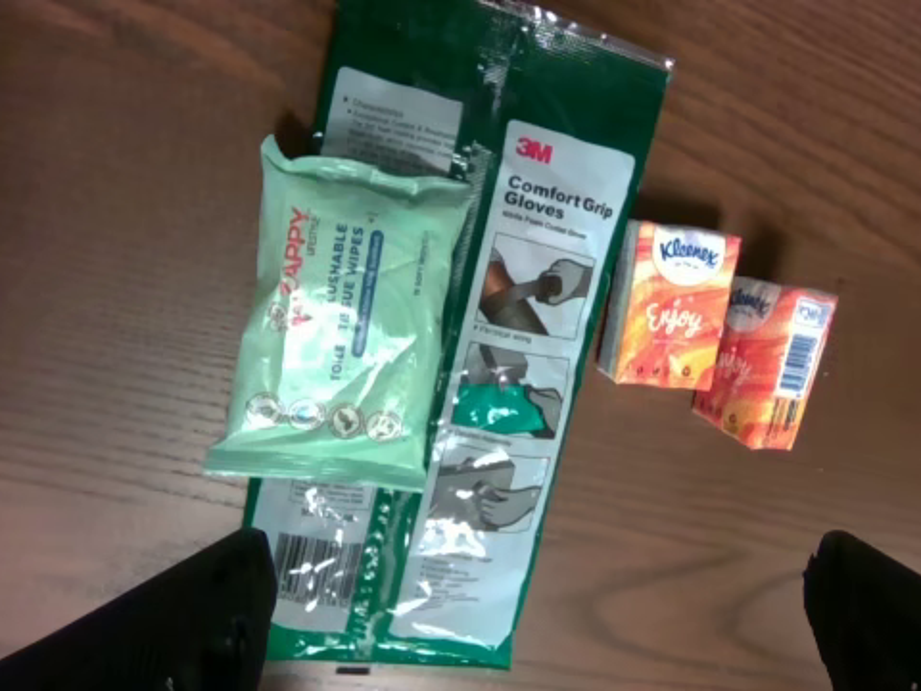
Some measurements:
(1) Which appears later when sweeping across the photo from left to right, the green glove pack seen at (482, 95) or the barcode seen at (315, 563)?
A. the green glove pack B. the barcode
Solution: A
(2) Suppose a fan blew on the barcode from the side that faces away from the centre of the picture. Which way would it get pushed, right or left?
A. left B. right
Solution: B
